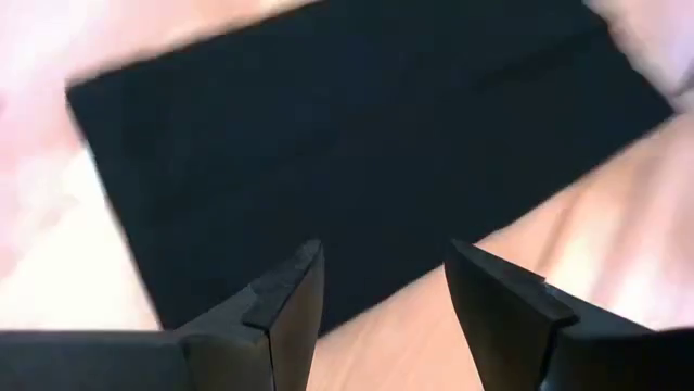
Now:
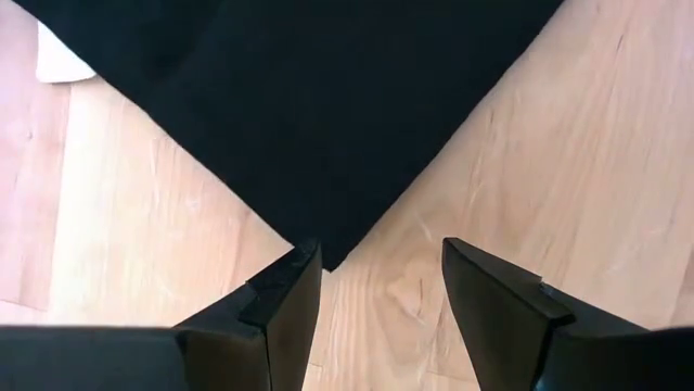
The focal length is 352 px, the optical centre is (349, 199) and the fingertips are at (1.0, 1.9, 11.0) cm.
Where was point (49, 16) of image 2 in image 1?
[99, 150]
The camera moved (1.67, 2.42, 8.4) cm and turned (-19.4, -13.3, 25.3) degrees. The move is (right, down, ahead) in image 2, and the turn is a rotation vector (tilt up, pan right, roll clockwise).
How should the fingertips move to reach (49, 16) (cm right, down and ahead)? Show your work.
Same point in image 1: (99, 150)
Lens distortion: small
With the camera's turn undone = (99, 150) rotated by (19.4, 13.3, -25.3) degrees = (174, 128)
Parallax in x = 174 - 49 = 125 px
Pixels from centre = 174 - 349 = -175 px
Depth = (focal length · move right - pixels from centre · move ahead) / parallax = (352 · 1.67 - (-175) · 8.4) / 125 = (587.84 - (-1470)) / 125 = 2057.84 / 125 = 16.5 cm
Right of the camera ≈ -14.2 cm
Down from the camera ≈ -8.7 cm
From the fingertips = (right, down, depth) - fingertips = (-14.2, -8.7, 16.5) - (1.0, 1.9, 11.0) = (-15.2, -10.6, 5.5) cm
Between the fingers? no
